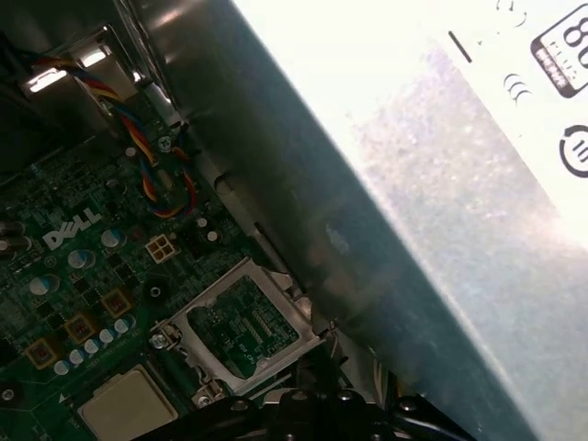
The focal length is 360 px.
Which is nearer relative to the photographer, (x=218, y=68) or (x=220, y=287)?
(x=218, y=68)

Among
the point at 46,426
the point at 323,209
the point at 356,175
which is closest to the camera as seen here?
the point at 356,175

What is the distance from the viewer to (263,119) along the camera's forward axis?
6.1 cm

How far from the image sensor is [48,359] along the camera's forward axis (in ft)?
0.515

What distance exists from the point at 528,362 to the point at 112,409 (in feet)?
0.564

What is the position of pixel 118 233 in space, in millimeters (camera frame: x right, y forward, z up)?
(-81, 165, -4)

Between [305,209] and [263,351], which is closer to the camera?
[305,209]

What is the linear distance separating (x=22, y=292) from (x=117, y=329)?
0.048m

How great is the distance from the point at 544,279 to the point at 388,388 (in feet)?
0.495

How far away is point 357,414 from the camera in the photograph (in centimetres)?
9.7

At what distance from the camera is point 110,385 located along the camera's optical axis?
160 millimetres

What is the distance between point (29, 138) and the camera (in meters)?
0.110

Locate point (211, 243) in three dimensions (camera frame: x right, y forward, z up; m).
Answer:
(-0.040, 0.177, -0.009)

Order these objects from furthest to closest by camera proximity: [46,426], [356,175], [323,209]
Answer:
1. [46,426]
2. [323,209]
3. [356,175]

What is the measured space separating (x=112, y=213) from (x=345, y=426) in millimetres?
140

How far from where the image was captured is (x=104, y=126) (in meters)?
0.145

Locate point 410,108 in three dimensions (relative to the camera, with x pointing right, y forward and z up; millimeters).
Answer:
(14, 43, 14)

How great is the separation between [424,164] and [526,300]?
0.067 feet

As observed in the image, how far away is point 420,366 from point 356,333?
0.052m

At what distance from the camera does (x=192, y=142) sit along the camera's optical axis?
18.3cm

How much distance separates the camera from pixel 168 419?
162 millimetres

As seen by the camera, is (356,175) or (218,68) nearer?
(356,175)

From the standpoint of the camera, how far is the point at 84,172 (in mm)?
171
